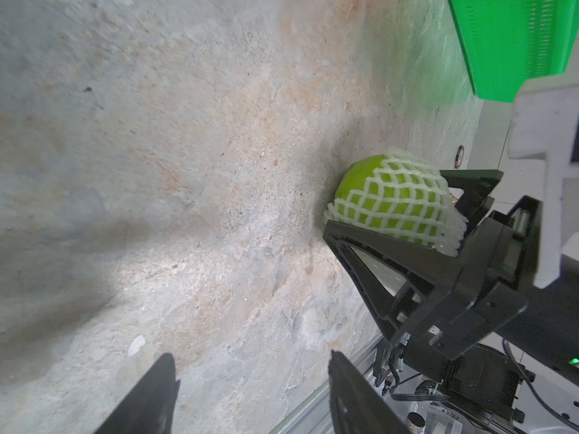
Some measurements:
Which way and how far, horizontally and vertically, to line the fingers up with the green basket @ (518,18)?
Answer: Translate 26.5 cm to the right and 13.3 cm up.
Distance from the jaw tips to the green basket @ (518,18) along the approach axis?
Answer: Roughly 25.4 cm.
